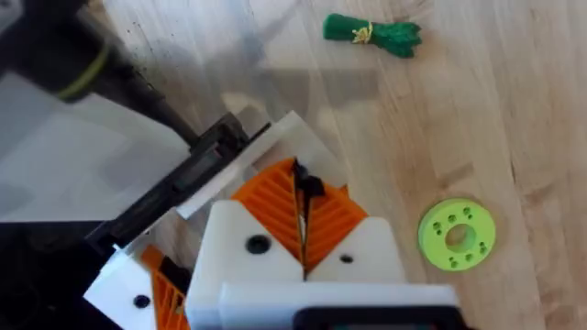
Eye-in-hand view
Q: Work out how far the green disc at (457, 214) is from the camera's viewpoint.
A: 0.385 m.
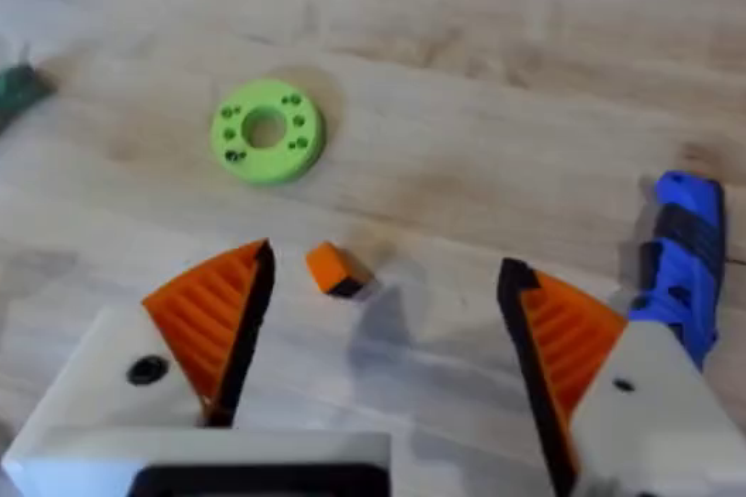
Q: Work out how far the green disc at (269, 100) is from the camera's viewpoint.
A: 0.415 m.
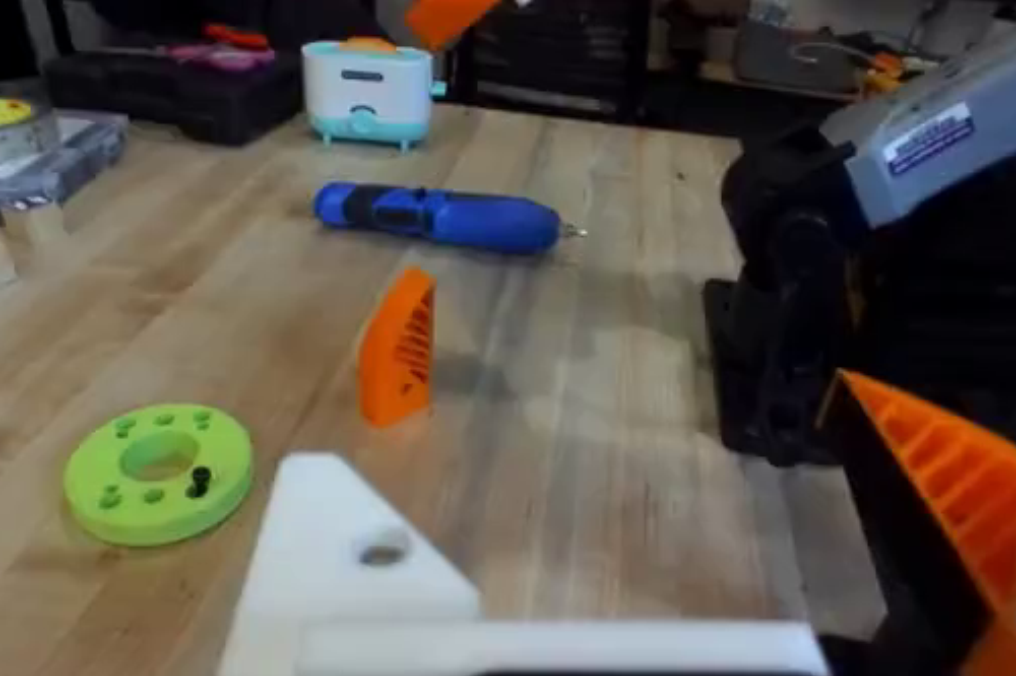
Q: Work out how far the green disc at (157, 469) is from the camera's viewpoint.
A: 0.385 m.
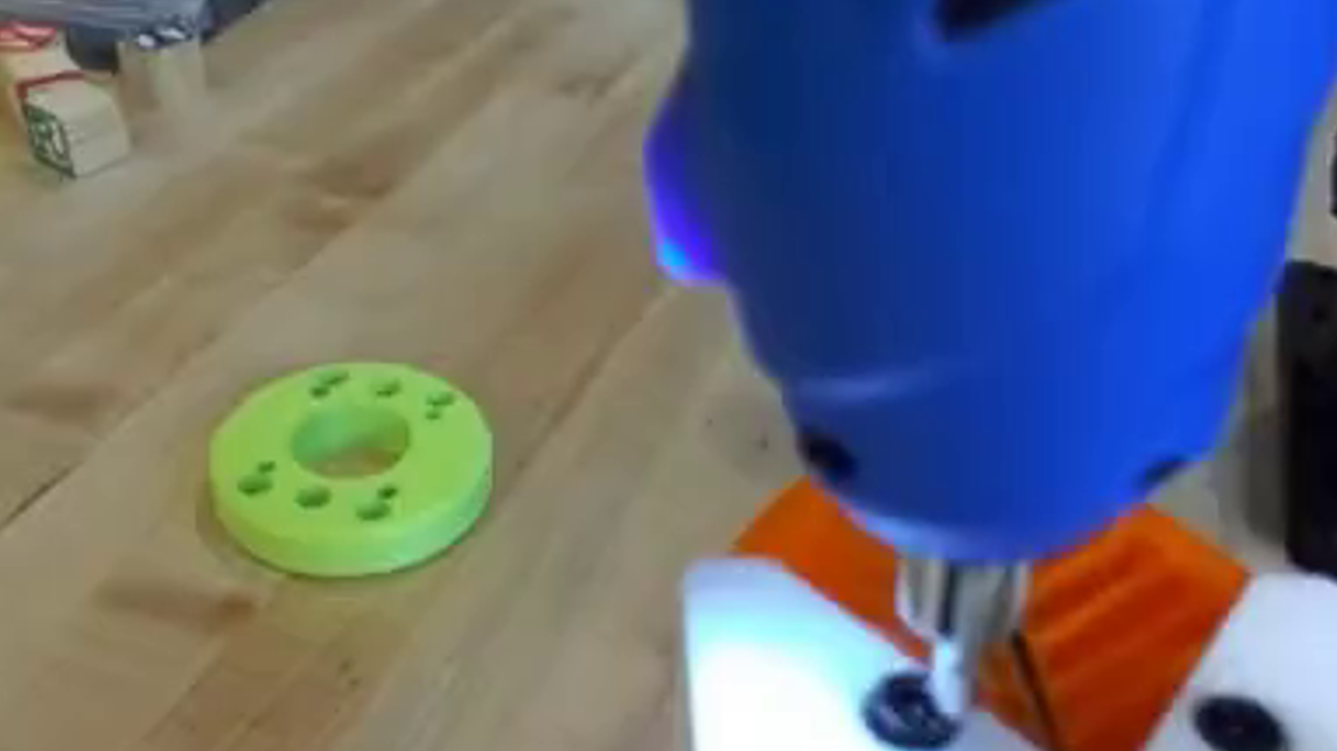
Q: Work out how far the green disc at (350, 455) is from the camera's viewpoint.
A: 0.419 m.
